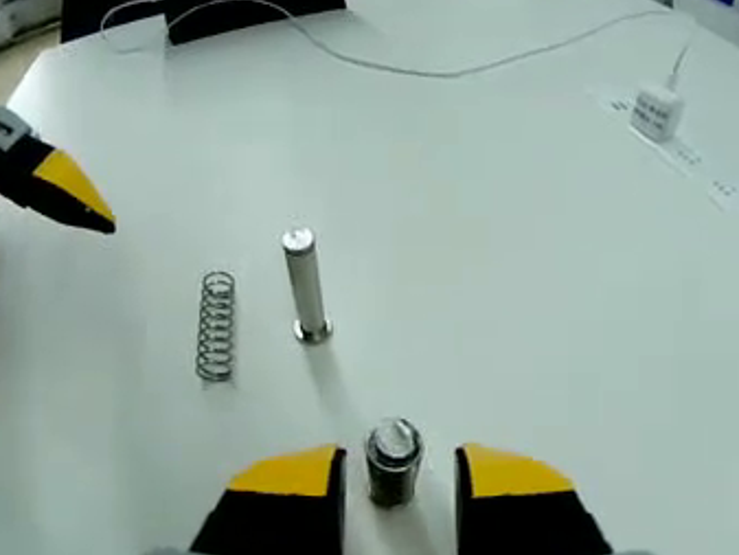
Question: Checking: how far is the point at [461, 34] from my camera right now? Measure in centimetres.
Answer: 45.8 centimetres

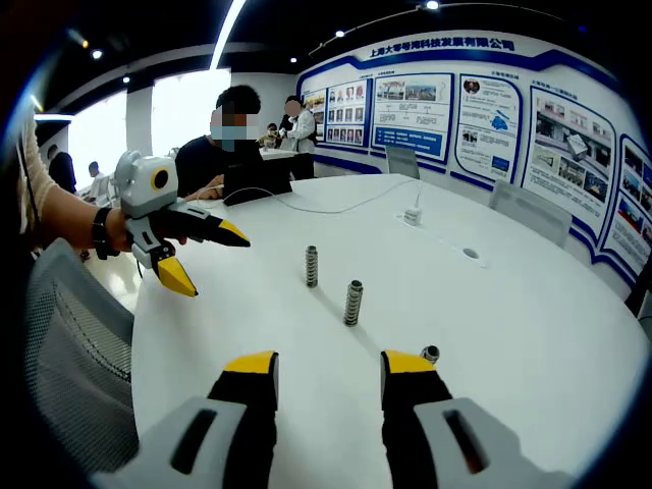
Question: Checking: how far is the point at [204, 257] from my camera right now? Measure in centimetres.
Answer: 33.5 centimetres

